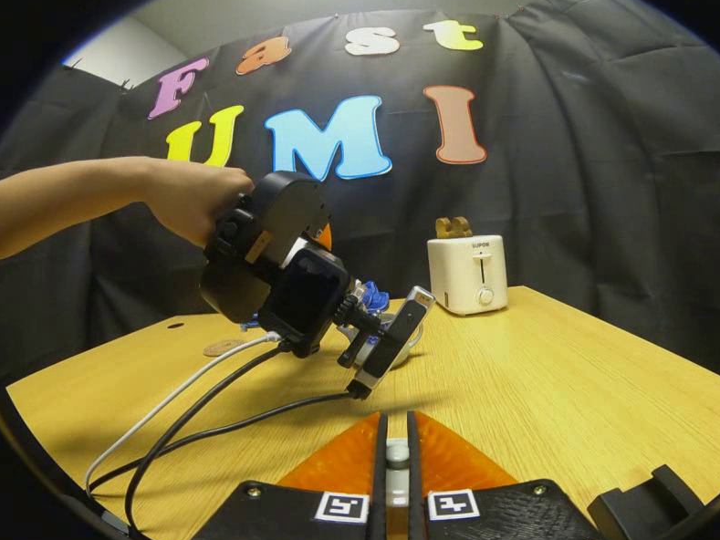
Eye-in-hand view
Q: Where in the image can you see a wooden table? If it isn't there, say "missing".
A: x=585, y=391
